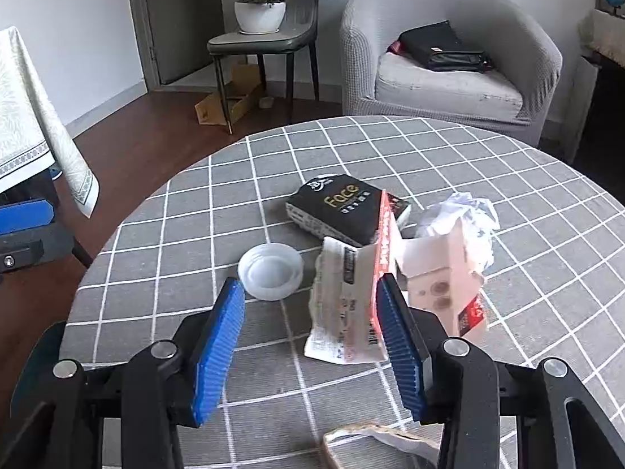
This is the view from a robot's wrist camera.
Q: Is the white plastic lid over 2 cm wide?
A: yes
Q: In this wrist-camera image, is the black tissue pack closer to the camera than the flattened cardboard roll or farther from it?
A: farther
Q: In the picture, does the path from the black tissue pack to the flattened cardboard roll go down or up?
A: down
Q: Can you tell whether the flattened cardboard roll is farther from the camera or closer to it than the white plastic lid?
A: closer
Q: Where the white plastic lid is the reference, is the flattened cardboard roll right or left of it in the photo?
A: right
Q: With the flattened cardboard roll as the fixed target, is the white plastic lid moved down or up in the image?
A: down
